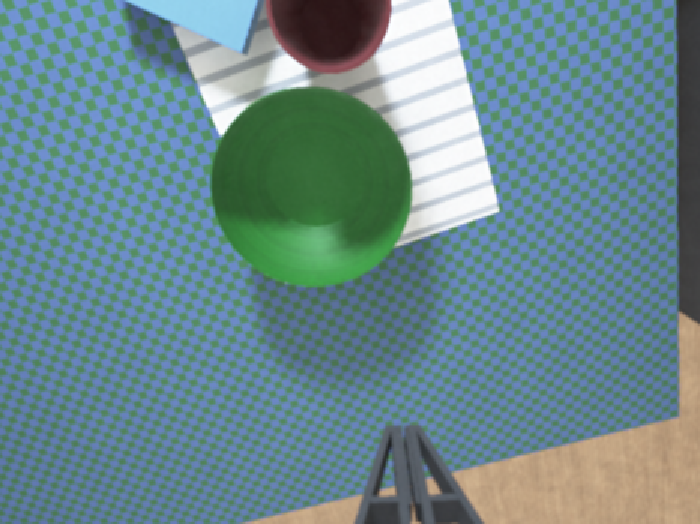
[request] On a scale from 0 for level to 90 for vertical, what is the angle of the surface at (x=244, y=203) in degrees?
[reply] 52
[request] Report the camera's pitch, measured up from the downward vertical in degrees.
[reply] 19
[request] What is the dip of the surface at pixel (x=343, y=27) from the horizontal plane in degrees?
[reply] 0
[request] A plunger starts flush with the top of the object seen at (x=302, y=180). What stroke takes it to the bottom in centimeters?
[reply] 6.0
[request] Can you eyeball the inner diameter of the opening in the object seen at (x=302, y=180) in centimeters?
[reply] 16.0
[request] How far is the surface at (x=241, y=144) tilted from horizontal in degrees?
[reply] 57
